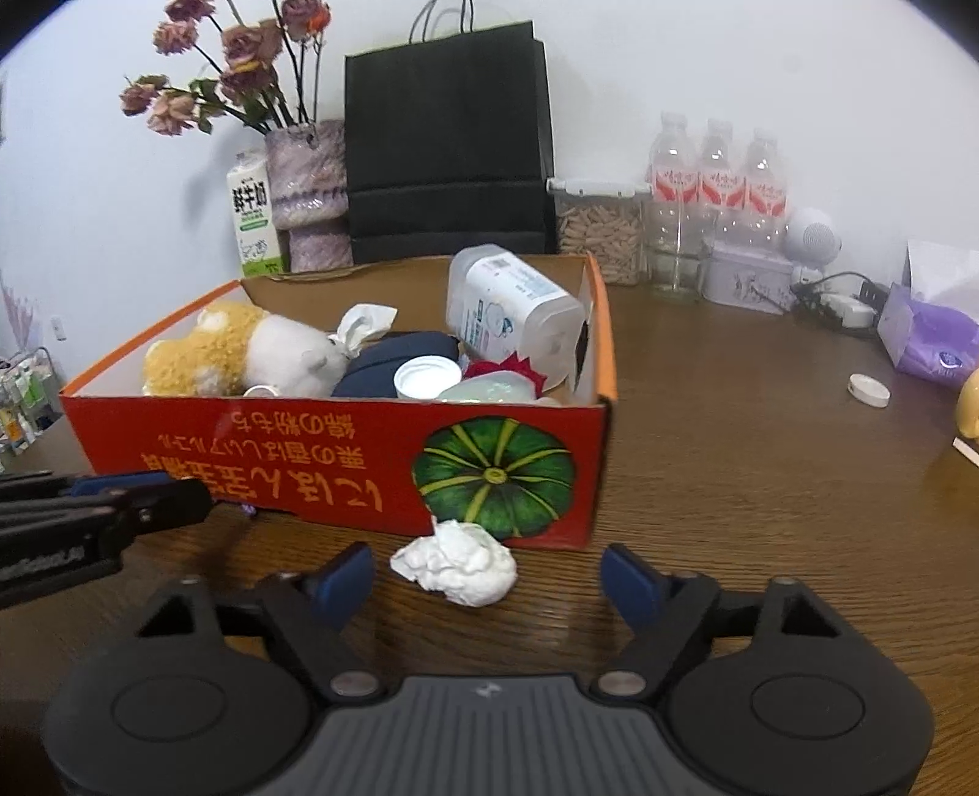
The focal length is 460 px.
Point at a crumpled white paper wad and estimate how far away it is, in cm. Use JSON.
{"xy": [456, 570], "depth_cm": 15.9}
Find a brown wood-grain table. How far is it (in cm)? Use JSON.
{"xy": [735, 490], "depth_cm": 20.6}
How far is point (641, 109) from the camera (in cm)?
45.2
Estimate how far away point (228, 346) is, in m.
0.244
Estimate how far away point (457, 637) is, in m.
0.153
